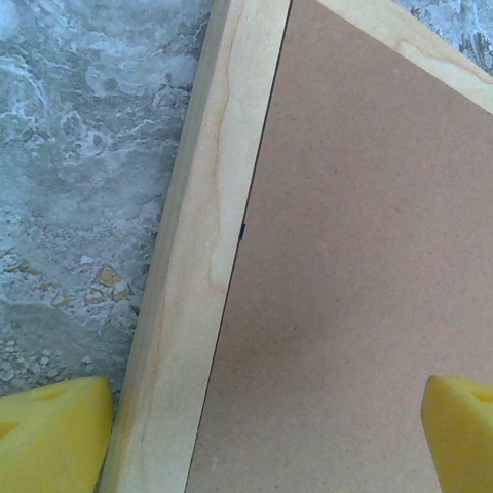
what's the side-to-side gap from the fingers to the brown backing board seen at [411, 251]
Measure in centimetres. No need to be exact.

Maybe 5 cm to the right.

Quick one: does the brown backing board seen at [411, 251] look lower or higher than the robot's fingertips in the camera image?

In the camera image, the brown backing board seen at [411, 251] appears higher than the robot's fingertips.

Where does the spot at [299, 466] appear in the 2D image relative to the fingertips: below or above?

The spot at [299, 466] appears below the fingertips in the 2D image.

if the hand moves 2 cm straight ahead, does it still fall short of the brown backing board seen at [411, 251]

Yes.

